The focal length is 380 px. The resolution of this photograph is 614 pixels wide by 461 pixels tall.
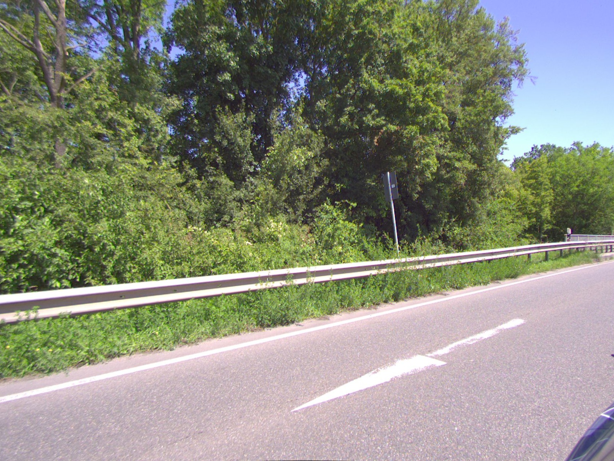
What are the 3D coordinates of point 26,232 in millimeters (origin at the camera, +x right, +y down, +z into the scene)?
(-4150, 23, 5643)

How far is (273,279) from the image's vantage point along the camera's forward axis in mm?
6243

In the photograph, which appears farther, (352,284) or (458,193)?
(458,193)

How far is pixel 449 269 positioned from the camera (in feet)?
30.7

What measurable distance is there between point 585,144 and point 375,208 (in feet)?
222

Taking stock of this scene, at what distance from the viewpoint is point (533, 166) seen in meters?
55.5

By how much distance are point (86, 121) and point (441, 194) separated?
12.7 meters

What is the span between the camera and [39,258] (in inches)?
231

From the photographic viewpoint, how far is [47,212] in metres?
6.23

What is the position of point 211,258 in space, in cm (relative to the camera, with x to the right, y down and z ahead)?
(-201, 57, 804)

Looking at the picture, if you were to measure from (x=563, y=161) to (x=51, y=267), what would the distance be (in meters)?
65.2

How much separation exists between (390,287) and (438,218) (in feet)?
28.4

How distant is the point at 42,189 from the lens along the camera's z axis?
19.7 ft

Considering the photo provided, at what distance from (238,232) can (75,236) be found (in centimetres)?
415

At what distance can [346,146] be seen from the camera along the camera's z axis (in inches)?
508

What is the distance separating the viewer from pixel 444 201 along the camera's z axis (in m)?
15.5

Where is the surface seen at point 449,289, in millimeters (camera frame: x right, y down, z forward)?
(3425, 1370, 9186)

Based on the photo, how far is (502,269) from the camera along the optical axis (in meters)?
11.0

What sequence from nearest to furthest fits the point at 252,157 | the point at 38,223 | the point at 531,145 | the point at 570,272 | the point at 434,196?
the point at 38,223, the point at 252,157, the point at 570,272, the point at 434,196, the point at 531,145

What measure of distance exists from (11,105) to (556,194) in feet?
225

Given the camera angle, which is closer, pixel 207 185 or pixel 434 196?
pixel 207 185

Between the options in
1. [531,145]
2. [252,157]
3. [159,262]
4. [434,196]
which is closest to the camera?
[159,262]

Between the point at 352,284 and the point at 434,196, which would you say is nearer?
the point at 352,284
